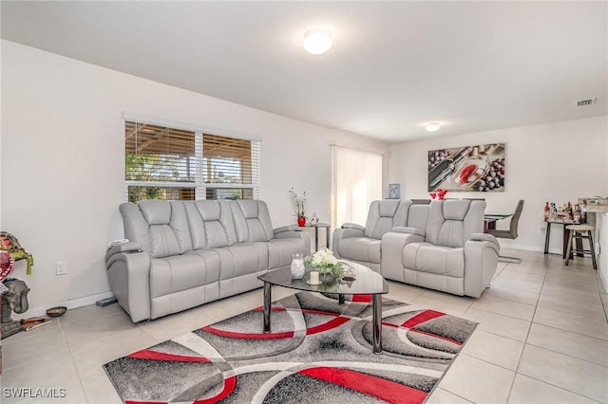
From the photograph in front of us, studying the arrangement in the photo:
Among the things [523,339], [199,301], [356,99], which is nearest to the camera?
[523,339]

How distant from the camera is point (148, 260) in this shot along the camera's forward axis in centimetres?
251

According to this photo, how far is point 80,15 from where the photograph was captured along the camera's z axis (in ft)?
7.13

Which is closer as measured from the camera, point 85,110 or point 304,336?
point 304,336

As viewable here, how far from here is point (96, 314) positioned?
2.70 meters

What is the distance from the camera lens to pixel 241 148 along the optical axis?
4.36 meters

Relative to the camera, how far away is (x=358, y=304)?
2.90 m

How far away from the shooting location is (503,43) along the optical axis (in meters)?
2.54

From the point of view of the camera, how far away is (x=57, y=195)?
2.78 metres

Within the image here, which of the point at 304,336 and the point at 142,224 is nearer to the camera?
the point at 304,336

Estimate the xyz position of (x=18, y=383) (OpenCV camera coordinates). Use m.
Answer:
(-1.68, 1.07, 1.72)

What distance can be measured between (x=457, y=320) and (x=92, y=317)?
3.26 m

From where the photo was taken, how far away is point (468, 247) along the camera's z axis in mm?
3043

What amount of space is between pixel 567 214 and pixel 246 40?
5.64m

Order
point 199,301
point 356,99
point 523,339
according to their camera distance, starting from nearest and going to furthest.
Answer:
point 523,339, point 199,301, point 356,99

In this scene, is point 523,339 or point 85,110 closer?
point 523,339

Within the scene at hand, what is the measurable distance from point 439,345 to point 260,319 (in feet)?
4.76

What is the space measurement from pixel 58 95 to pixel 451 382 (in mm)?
3984

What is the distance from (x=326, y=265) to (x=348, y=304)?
75cm

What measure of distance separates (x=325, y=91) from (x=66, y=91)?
2.75 m

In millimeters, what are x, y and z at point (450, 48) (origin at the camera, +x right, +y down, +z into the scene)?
(1332, -1392, 2641)

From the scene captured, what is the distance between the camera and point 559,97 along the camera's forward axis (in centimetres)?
393

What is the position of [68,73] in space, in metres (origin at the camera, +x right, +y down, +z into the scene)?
(-2.30, -1.26, 2.84)
